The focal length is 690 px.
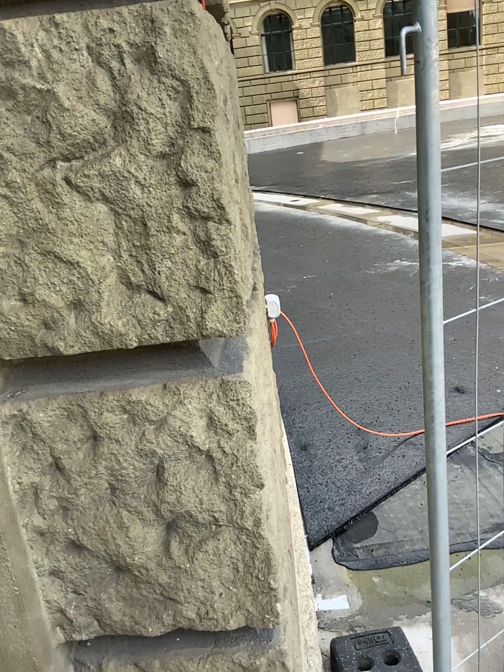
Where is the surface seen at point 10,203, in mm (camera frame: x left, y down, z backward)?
(326, -179, -940)

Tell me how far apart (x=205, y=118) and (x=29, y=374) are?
48cm

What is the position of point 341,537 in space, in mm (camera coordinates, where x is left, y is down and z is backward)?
(-388, 874, -2987)

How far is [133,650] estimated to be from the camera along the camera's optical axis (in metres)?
1.20

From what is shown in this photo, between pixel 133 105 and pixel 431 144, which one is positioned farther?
pixel 431 144

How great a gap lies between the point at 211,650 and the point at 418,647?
4.24 ft

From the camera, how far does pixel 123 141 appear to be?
35.8 inches

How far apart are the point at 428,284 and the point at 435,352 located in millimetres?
138

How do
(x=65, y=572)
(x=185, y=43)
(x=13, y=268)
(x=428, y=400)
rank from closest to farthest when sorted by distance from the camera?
(x=185, y=43) → (x=13, y=268) → (x=65, y=572) → (x=428, y=400)

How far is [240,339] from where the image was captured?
1.11 metres

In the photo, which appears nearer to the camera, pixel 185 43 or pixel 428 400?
pixel 185 43

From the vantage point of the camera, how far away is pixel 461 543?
108 inches

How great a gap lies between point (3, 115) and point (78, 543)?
661 millimetres

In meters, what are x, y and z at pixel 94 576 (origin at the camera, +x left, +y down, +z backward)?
(0.26, 0.40, -1.14)

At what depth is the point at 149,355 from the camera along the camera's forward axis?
110 centimetres

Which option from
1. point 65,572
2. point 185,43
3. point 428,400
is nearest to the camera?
point 185,43

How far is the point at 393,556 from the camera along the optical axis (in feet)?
9.15

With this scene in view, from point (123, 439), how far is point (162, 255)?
0.97 ft

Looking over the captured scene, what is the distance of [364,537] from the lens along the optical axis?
2.93 m

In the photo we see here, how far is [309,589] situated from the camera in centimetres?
213

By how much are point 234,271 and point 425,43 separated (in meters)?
0.46

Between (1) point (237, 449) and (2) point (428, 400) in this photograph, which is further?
(2) point (428, 400)

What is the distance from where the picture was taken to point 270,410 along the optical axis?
4.22 ft
